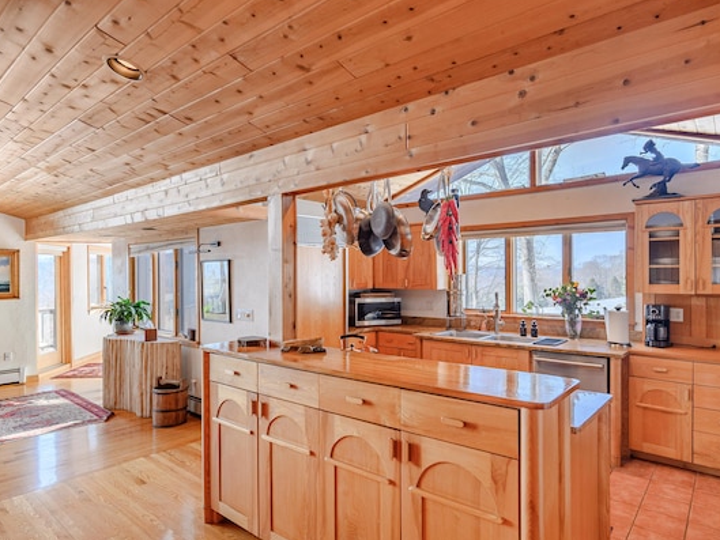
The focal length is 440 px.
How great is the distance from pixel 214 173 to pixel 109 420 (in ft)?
10.7

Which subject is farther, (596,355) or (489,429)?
(596,355)

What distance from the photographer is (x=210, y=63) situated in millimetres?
1998

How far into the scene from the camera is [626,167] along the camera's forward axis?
3.89 metres

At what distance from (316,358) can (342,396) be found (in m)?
0.42

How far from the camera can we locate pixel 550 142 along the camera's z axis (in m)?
1.77

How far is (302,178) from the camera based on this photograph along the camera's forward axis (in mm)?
2820

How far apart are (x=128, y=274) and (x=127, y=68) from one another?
5223mm

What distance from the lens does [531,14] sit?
4.93 ft

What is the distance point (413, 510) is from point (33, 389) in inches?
266

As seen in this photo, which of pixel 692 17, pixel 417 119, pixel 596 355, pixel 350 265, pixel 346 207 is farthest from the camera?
pixel 350 265

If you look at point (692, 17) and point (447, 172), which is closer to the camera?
point (692, 17)

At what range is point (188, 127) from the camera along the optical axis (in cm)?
277

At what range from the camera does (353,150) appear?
99.5 inches

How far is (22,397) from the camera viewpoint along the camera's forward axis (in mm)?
5934

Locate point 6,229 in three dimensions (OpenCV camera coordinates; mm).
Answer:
(-5245, -605, 6737)

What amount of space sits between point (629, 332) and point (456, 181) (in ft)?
8.00

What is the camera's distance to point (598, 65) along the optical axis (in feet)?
5.33

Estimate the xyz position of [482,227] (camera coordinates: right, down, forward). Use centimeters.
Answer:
(136, -47, 483)

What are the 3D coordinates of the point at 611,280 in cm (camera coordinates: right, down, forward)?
(241, 10, 412)

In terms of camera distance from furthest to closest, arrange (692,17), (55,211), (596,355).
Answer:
(55,211) > (596,355) > (692,17)

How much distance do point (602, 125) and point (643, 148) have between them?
264 centimetres

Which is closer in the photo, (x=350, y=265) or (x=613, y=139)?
(x=613, y=139)
